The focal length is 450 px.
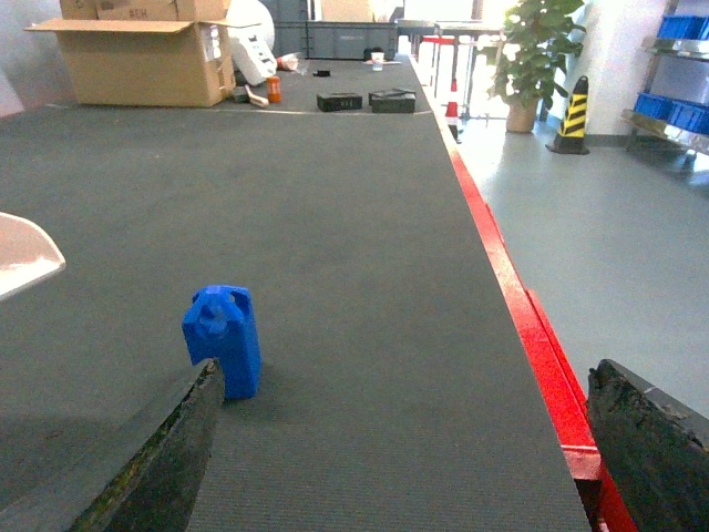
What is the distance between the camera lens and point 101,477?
6.4 centimetres

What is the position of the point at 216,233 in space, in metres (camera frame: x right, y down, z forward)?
(-0.213, -0.060, 0.650)

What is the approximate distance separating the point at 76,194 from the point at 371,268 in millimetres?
577

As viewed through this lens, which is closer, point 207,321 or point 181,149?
point 207,321

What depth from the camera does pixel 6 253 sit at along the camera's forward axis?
29.4 cm

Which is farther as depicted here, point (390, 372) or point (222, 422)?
point (390, 372)

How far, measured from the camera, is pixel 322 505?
0.945 ft

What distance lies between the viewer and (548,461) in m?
0.32

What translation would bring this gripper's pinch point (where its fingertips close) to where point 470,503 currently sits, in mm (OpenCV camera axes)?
(63, 129, 189)

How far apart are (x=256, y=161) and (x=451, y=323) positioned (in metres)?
0.65

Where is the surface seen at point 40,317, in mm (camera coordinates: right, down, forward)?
(-335, 46, 459)

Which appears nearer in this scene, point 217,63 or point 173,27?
point 173,27

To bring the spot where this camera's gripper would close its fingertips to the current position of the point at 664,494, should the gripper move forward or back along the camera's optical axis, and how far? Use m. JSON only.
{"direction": "back", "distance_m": 0.025}

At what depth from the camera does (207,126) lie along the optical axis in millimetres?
1218

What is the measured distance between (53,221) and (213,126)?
24.94 inches

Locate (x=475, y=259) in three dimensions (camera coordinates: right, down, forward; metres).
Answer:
(0.152, -0.019, 0.590)

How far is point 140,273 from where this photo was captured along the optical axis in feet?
1.78

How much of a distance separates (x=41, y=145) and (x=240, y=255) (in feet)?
2.66

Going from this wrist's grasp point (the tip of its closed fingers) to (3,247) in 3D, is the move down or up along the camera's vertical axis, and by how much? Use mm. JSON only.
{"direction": "up", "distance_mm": 40}

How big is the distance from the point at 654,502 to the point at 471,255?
0.54 meters

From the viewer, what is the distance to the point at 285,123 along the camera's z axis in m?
1.26

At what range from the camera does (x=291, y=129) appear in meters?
1.20

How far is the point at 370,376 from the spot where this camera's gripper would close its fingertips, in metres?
0.30

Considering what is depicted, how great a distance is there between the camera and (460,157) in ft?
3.12

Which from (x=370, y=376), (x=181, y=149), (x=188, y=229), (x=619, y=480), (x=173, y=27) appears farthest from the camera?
(x=173, y=27)

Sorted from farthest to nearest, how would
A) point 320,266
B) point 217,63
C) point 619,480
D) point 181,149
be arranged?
point 217,63 > point 181,149 > point 320,266 > point 619,480

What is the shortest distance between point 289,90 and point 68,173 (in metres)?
1.09
